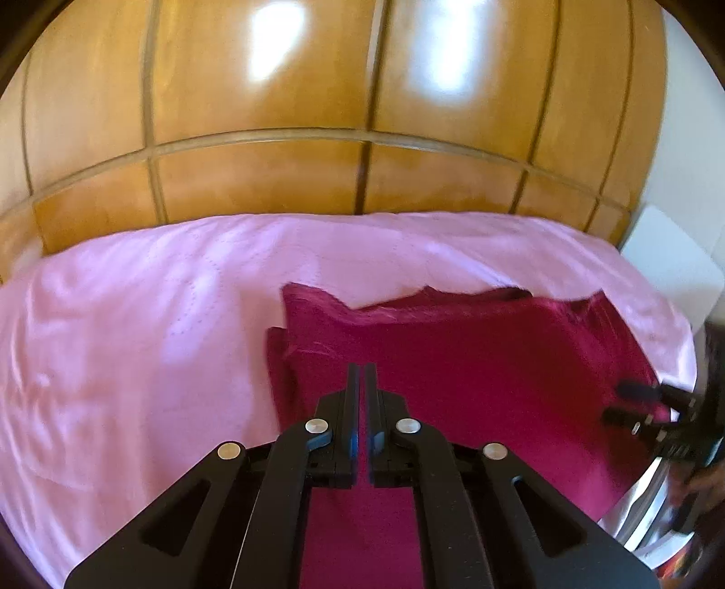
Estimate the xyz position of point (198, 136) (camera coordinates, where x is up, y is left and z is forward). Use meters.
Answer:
(0.255, 0.249, 0.316)

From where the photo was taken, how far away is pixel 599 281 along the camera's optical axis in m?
0.41

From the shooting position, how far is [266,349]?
0.714 ft

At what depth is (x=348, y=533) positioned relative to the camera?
118 mm

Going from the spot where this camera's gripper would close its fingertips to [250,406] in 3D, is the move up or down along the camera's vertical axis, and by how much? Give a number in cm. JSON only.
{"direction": "down", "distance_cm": 3.9}

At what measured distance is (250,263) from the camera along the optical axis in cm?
30.7

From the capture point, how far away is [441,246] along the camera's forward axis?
0.38 metres

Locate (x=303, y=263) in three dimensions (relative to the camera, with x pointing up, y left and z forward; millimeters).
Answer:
(47, 68, 318)

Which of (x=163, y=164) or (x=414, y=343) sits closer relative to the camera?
(x=414, y=343)

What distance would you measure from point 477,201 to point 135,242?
645mm

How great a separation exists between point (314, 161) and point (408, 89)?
0.673 feet

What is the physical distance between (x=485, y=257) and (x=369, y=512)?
0.37 meters

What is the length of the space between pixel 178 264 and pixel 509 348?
0.37m

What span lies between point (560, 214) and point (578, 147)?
20.7 cm

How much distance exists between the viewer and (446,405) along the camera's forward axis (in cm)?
17.8

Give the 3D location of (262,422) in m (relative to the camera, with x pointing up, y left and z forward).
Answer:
(-0.082, 0.069, 0.171)

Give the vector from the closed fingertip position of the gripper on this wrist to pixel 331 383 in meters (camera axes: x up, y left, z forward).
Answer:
(-0.015, 0.019, 0.039)

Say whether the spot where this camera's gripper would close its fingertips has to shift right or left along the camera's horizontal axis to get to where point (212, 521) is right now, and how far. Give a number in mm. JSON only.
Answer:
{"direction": "left", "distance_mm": 33}

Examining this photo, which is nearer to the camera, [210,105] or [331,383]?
[331,383]

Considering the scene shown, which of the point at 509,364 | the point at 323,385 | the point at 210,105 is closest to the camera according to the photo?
the point at 323,385

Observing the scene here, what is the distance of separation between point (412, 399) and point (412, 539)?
0.10 meters

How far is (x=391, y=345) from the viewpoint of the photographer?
0.21m

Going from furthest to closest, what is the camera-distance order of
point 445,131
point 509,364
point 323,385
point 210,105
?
point 445,131
point 210,105
point 509,364
point 323,385

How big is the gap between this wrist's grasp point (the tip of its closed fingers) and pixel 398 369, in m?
0.07

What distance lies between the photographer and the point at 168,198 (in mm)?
362

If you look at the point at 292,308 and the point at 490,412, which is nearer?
the point at 490,412

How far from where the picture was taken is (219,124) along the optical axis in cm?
31.7
